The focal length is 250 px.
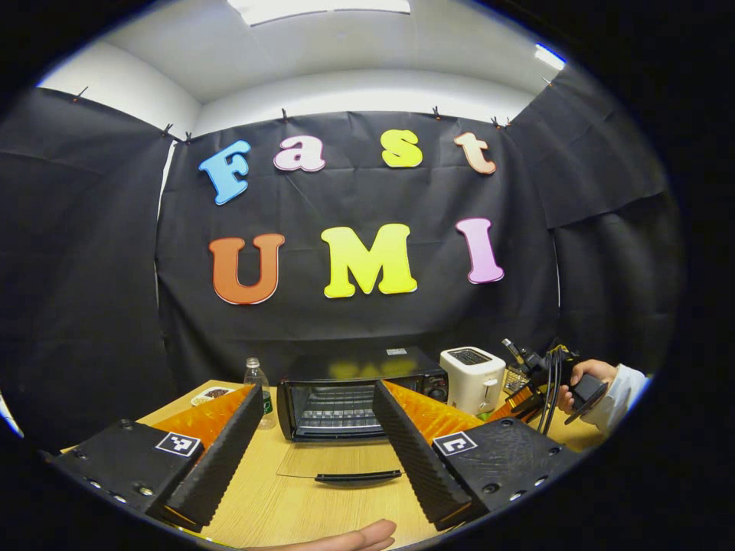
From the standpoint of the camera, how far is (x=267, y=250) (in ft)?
2.737

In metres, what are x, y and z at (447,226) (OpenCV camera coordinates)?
(0.326, -0.220, 0.928)

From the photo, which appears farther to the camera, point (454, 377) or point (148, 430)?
point (454, 377)

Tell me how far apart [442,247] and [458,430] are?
2.898ft

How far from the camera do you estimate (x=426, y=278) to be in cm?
88.3

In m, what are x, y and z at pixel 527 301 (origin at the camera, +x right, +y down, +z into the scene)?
(0.677, 0.112, 0.856)

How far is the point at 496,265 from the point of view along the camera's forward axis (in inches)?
35.21

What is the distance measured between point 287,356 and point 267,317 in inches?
6.83

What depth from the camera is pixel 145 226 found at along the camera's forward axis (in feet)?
2.115

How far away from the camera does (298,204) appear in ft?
2.875

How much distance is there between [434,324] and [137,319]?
1.106m

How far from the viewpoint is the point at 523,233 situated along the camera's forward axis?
90.1 cm

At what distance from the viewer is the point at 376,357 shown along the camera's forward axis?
539mm

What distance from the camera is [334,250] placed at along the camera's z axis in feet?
2.847

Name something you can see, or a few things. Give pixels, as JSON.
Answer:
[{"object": "water bottle", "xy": [254, 376]}, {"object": "snack dish", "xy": [212, 394]}, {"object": "handle", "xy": [359, 477]}, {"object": "black electric oven", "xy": [332, 390]}]

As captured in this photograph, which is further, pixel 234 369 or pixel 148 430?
pixel 234 369

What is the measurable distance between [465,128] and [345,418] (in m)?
1.482

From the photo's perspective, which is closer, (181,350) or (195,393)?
(195,393)
